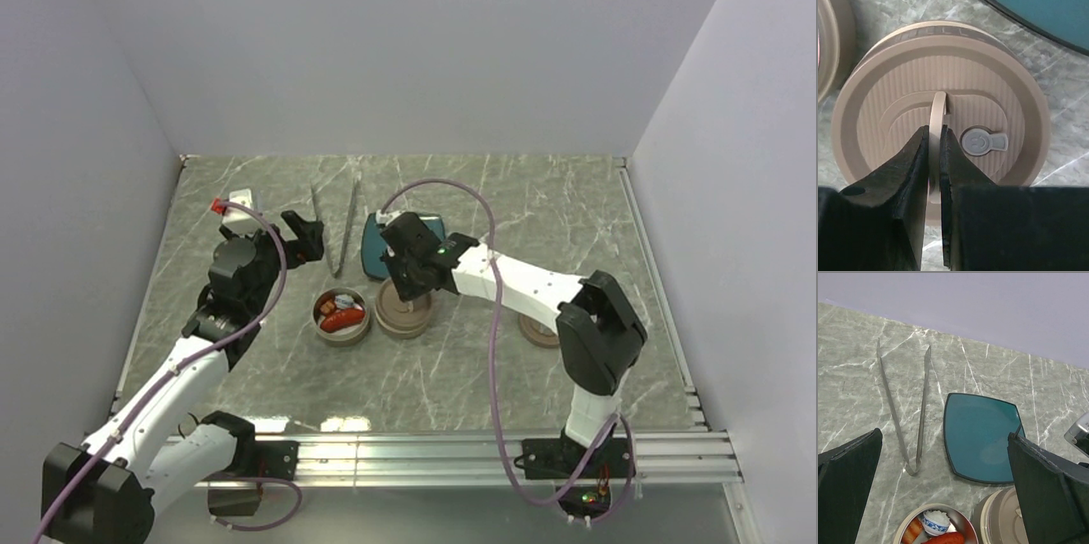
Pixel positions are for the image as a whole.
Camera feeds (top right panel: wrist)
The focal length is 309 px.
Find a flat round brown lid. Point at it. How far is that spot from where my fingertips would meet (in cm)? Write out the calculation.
Where the fingertips would meet: at (935, 133), depth ≈ 14.9 cm
Flat round brown lid: at (988, 97), depth ≈ 15.8 cm
Ahead = object depth - fingertip depth = 15.8 - 14.9 = 0.9 cm
Right of the fingertips ≈ 2.7 cm
Down from the fingertips ≈ -1.7 cm
Distance = √(ahead² + right² + down²) = √(0.9² + 2.7² + (-1.7)²) = 3.3 cm
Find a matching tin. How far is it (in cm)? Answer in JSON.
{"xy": [822, 27], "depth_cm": 17.0}
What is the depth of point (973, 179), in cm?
8.3
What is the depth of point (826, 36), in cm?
17.2
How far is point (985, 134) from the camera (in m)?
0.162
